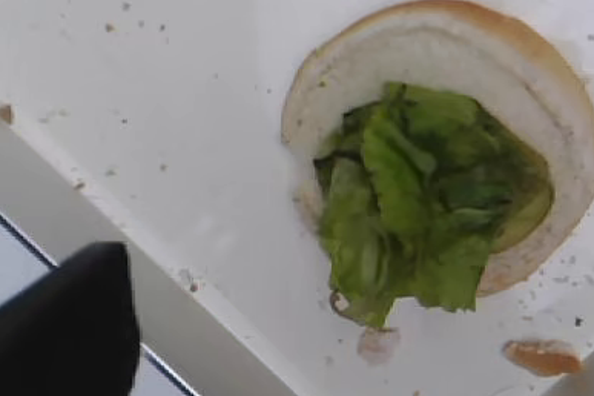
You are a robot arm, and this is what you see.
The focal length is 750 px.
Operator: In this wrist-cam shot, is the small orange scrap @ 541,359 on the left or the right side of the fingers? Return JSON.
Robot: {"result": "right"}
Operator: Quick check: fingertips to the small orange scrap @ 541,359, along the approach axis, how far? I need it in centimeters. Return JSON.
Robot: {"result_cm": 9.1}
